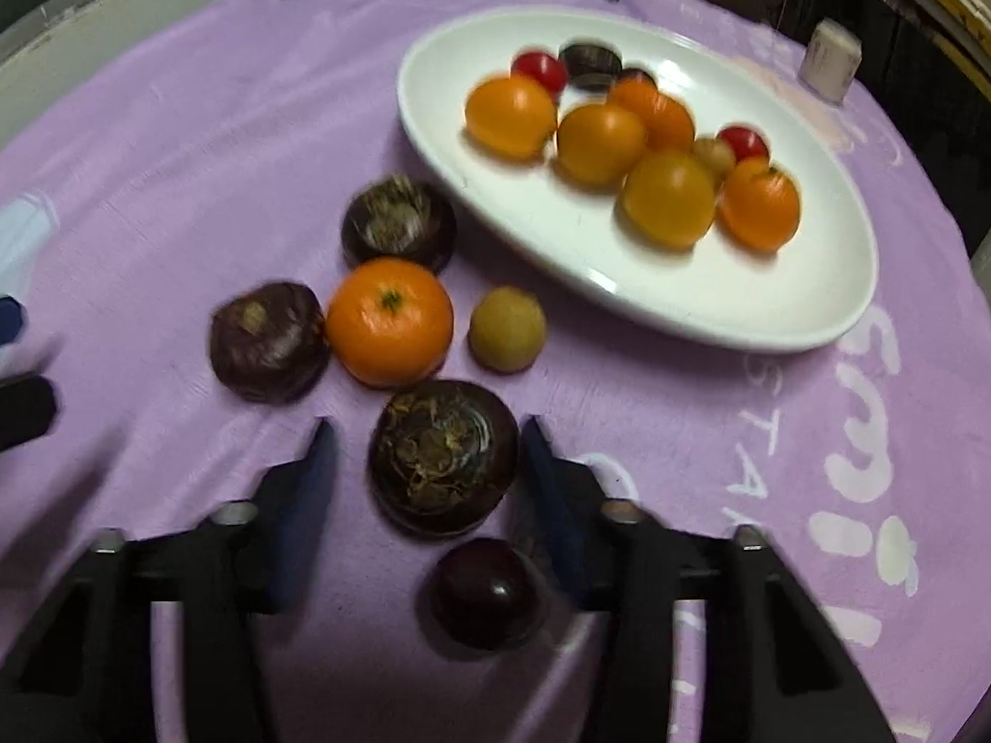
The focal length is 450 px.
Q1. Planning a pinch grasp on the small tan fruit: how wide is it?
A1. It measures about 2.4 cm.

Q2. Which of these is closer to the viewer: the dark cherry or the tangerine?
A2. The closer one is the dark cherry.

